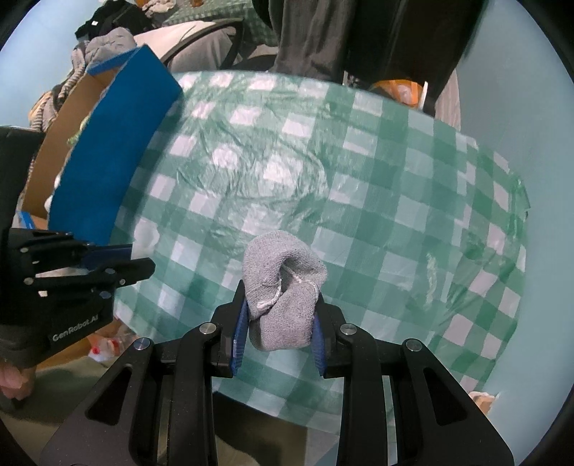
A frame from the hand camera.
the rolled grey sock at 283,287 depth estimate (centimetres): 10.4
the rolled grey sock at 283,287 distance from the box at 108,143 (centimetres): 27.0
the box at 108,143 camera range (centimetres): 19.9
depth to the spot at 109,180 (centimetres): 22.4
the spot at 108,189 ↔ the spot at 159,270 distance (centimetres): 13.3
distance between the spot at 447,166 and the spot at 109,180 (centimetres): 41.7
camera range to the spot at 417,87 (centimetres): 54.6
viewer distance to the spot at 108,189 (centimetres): 22.9
